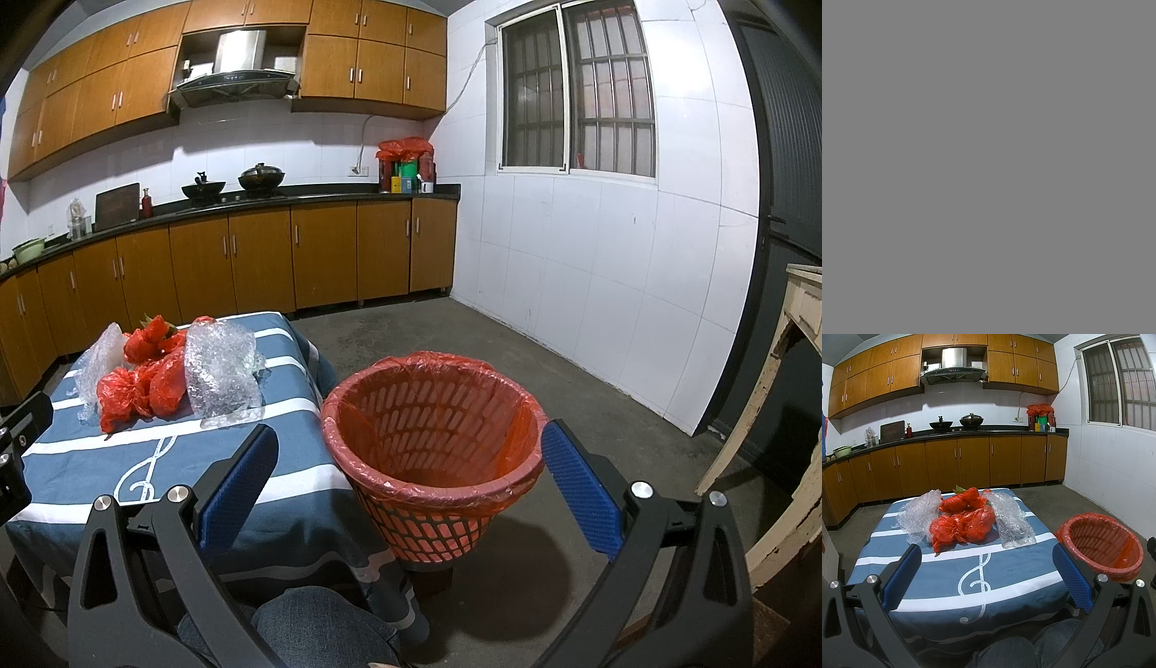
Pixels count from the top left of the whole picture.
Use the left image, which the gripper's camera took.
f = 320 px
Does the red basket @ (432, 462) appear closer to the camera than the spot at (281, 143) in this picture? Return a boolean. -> True
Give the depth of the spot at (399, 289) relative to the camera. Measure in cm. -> 221.0 centimetres
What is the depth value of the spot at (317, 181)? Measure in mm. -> 2142 millimetres
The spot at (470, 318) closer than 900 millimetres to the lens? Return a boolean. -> False
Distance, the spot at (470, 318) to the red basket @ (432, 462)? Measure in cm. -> 158.8 centimetres
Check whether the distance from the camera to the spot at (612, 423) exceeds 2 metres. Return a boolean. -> False
